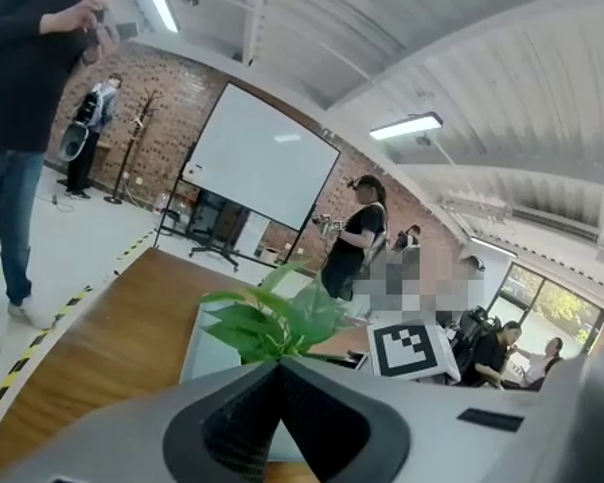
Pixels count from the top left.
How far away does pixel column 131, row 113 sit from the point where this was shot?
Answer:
~2.36 m.
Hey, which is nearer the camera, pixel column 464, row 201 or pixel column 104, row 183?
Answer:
Pixel column 104, row 183.
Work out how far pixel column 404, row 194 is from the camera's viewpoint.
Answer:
~4.32 m.
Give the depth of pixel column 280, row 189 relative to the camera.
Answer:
~1.93 m.
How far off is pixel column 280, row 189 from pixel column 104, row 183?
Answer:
~3.18 m.
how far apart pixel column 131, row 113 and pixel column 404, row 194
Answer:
~5.46 m.
